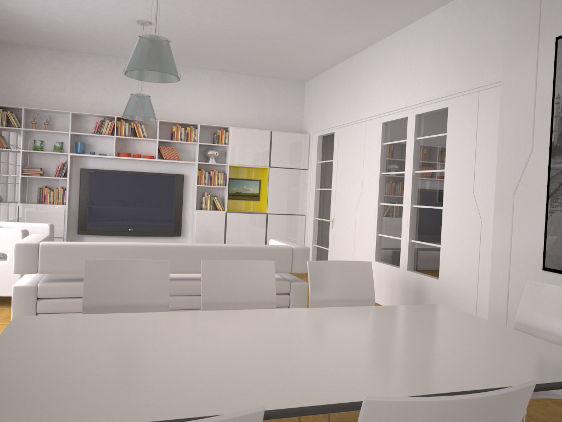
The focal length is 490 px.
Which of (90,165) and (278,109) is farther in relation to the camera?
(278,109)

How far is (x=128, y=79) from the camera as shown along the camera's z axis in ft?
26.9

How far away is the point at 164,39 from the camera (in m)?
3.86

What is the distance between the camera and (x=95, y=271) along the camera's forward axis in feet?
9.11

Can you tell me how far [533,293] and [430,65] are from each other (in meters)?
3.43

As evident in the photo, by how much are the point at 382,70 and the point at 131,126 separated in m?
4.09

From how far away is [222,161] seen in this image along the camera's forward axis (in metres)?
8.67

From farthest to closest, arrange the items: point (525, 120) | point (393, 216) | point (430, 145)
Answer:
point (393, 216), point (430, 145), point (525, 120)

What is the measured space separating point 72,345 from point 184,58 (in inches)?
267

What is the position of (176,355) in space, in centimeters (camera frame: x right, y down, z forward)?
(-40, 59, 186)

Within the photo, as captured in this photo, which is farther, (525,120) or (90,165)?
(90,165)

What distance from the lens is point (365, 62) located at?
22.9ft

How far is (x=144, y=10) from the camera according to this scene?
5.90 meters

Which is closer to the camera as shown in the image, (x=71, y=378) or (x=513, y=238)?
(x=71, y=378)

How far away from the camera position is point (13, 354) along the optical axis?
1784 mm

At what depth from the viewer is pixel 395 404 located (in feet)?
3.47

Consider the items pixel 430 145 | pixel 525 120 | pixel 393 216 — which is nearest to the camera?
pixel 525 120

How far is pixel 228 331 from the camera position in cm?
221

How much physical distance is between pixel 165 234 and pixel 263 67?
331 cm

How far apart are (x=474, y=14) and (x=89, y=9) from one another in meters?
4.43

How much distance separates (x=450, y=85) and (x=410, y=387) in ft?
13.7

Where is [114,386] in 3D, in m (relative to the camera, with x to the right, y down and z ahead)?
(-0.53, 0.59, 1.54)

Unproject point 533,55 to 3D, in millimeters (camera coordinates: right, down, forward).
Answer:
(2031, -1171, 3918)
